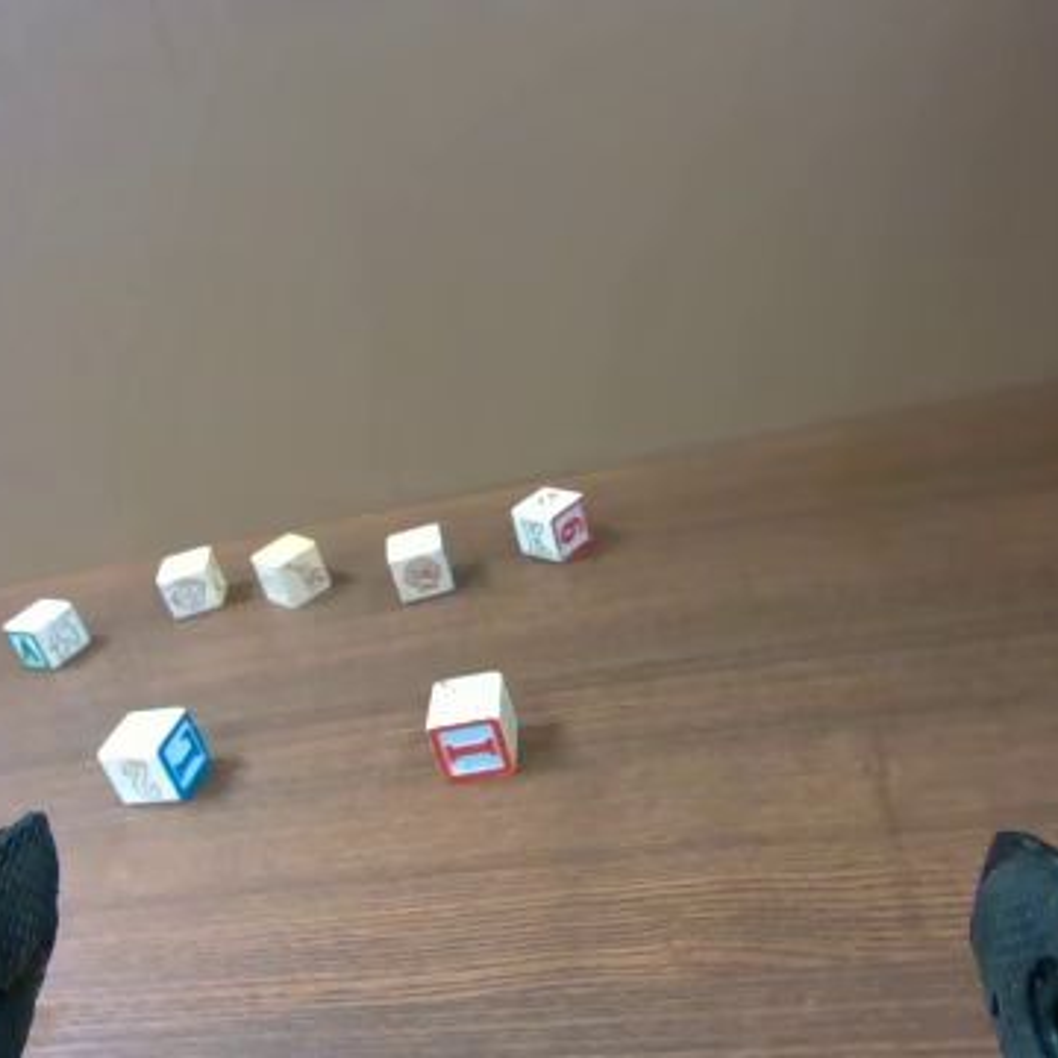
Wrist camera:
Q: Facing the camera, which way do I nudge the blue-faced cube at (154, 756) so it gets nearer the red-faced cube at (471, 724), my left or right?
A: Left.
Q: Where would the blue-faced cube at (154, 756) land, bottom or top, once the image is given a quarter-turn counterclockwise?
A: Bottom.
